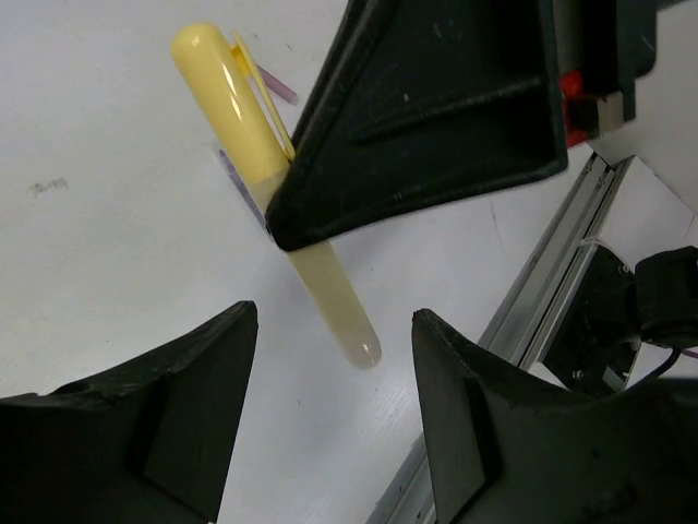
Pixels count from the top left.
From the viewpoint of this photo, pixel (371,80) is 10.7 cm away.
The depth of pixel (230,502) exceeds that of pixel (351,106) by 21.9 cm.
Between pixel (378,477) and pixel (213,389), the one lying at greater depth is pixel (378,477).
Comparing how far pixel (152,361) and pixel (504,171) are from the camera, the nearer is pixel (152,361).
A straight line from pixel (351,106) to pixel (504,171) would be 4.3 cm long.
